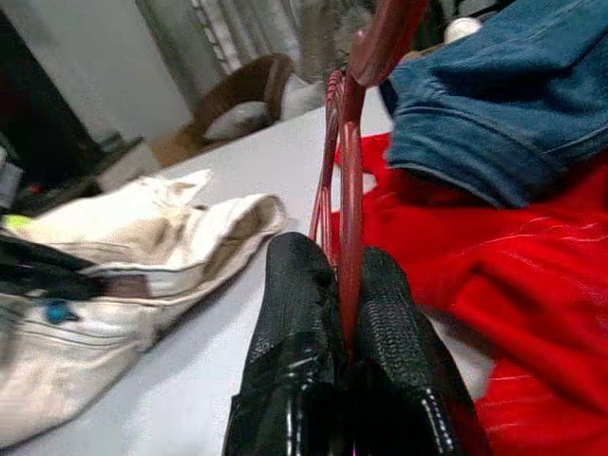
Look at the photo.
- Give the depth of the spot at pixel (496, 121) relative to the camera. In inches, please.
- 7.1 inches
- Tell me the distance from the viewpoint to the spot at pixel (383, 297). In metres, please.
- 0.068 metres
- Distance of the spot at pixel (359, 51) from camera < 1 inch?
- Nope
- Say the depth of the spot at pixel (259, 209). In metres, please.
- 0.360 metres
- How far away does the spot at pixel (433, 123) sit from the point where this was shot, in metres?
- 0.188 metres
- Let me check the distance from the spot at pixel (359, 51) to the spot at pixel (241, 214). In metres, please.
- 0.277 metres
